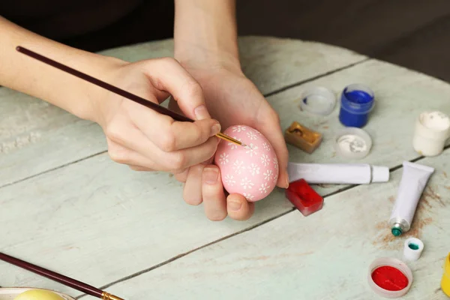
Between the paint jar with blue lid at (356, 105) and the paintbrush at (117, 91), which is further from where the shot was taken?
The paint jar with blue lid
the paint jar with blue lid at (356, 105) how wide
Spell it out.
Three centimetres
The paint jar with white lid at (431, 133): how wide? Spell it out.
Three centimetres
